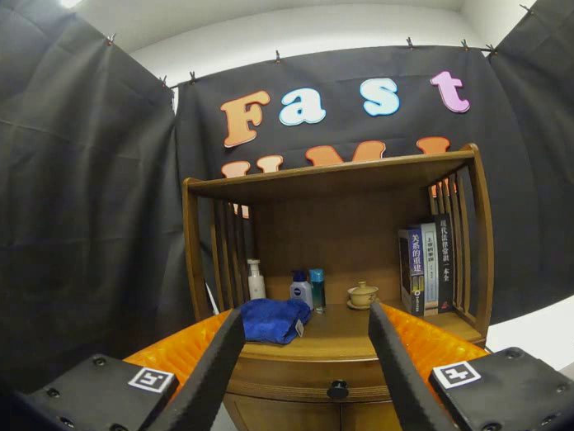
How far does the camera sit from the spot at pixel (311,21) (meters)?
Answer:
Maybe 1.729 m.
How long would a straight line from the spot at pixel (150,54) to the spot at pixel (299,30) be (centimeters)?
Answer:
Close to 166.5 cm.
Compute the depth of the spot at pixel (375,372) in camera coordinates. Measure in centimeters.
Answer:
The depth is 41.1 cm.
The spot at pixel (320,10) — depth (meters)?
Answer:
I'd say 1.750 m.
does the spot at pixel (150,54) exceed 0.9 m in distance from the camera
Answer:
Yes
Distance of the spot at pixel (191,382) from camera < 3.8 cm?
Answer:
No
